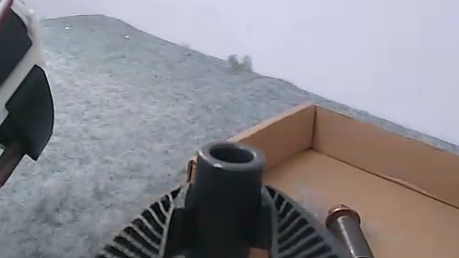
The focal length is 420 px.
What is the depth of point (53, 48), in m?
0.495
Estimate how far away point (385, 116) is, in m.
0.455
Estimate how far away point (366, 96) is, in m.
0.461
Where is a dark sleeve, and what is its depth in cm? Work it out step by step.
Pixel: (223, 175)
Endpoints: (184, 206), (258, 218)
Size in the image = sqrt((258 - 184)**2 + (218 - 206)**2) = 75 px
Real size ~ 2.1 cm
Distance from the camera = focal length * real size / size in the image = 420 * 2.1 / 75 = 11.8 cm
